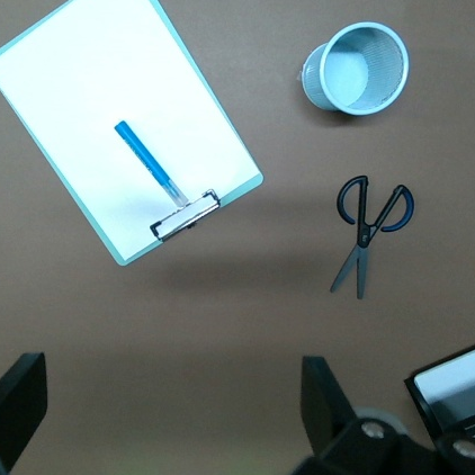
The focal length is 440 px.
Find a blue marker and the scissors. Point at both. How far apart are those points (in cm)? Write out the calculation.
Blue marker: pixel (125, 131), depth: about 53.3 cm
Scissors: pixel (365, 230), depth: about 56.2 cm
Difference across the image: about 32.8 cm
Depth difference = 56.2 - 53.3 = 2.9 cm
Distance = sqrt(difference across the image^2 + depth difference^2) = sqrt(32.8^2 + 2.9^2) = 32.9 cm
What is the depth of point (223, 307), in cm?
58.8
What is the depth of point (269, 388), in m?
0.61
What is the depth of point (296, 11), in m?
0.52
